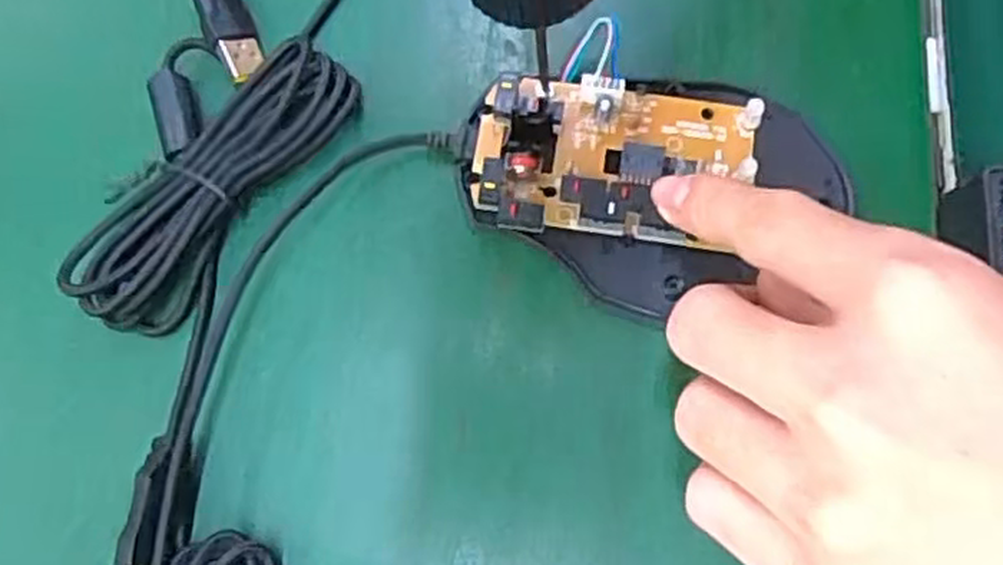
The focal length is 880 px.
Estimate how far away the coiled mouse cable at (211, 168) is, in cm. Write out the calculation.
Edge pixels: (94, 318), (346, 68)
Actual size: about 10.3 cm
Size in the image = sqrt((346 - 94)^2 + (318 - 68)^2) = 355 px
Distance from the camera = focal length * actual size / size in the image = 880 * 10.3 / 355 = 25.5 cm
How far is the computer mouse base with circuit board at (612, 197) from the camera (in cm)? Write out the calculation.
Edge pixels: (461, 187), (854, 202)
Actual size: about 11.3 cm
Size in the image = sqrt((854 - 461)^2 + (202 - 187)^2) = 393 px
Distance from the camera = focal length * actual size / size in the image = 880 * 11.3 / 393 = 25.3 cm
